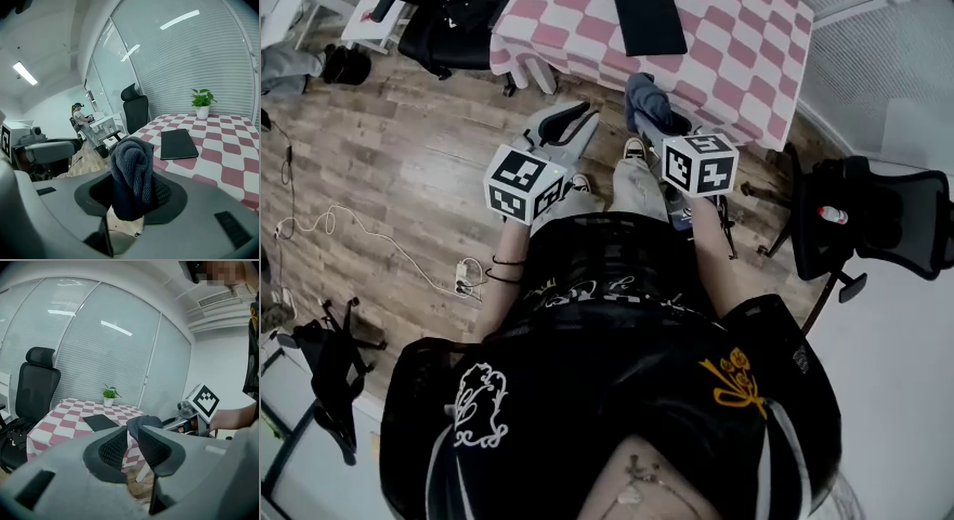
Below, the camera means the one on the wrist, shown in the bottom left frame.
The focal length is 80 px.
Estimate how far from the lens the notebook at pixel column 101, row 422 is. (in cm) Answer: About 43.7 centimeters from the camera.
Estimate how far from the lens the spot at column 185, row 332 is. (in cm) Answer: About 125.7 centimeters from the camera.
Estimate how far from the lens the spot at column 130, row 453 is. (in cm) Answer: About 33.6 centimeters from the camera.
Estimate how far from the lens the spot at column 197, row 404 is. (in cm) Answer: About 12.2 centimeters from the camera.
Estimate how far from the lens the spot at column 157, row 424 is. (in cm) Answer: About 17.3 centimeters from the camera.
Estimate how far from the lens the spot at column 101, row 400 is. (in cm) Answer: About 85.5 centimeters from the camera.
